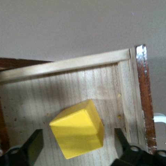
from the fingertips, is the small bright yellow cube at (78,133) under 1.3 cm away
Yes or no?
no
